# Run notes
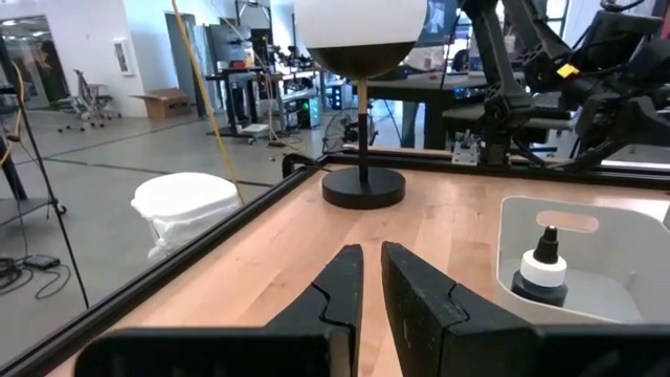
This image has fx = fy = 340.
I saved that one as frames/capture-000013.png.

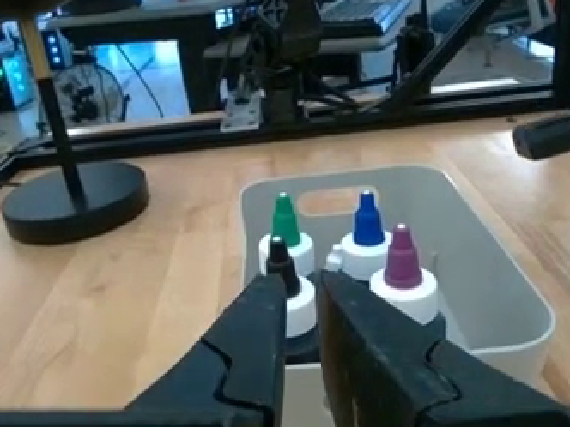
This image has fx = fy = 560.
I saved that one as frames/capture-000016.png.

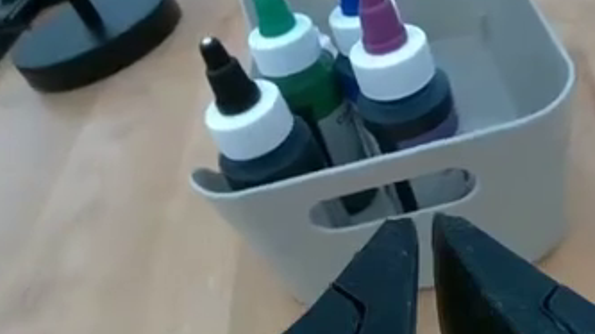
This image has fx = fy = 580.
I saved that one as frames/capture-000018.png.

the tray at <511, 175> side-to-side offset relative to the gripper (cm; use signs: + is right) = +4.0
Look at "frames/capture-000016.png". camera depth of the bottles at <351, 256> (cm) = 26.6
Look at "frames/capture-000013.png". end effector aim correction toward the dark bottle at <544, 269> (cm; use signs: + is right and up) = (+14.1, -8.2)
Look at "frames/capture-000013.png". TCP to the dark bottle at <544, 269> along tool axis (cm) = 11.5
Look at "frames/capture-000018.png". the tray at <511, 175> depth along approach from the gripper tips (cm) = 8.5
